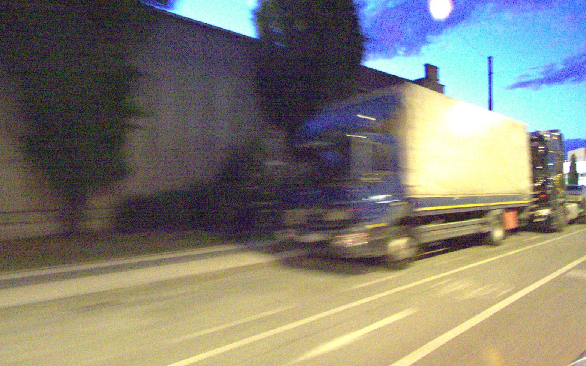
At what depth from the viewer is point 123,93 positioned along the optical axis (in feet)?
35.6

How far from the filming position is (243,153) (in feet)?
49.8

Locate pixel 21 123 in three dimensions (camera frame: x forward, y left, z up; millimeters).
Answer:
(10971, 8198, 1714)

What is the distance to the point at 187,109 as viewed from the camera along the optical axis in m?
14.6

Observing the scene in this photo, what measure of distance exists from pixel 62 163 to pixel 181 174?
468 centimetres

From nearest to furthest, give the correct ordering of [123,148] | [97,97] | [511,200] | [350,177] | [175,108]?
[350,177], [97,97], [511,200], [123,148], [175,108]

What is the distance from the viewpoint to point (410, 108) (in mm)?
7654

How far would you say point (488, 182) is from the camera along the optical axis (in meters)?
9.76

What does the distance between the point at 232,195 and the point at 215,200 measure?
690 millimetres

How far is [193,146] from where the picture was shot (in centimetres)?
1473

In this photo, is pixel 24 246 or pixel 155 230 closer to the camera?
pixel 24 246

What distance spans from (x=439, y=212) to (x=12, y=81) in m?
12.4

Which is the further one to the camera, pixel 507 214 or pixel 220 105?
pixel 220 105

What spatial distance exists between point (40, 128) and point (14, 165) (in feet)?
5.95

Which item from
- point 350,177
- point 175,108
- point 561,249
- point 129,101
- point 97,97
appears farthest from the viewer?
point 175,108

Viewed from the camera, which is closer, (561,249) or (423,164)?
(423,164)

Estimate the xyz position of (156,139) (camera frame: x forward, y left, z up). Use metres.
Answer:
(13.69, 5.10, 1.55)

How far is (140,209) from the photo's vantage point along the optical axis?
40.4ft

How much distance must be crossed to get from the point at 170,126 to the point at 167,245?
588 cm

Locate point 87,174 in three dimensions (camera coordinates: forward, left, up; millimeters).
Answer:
(10685, 5997, 223)

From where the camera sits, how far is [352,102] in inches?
315

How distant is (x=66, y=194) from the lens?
34.9 ft

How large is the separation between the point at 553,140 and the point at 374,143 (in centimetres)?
1036
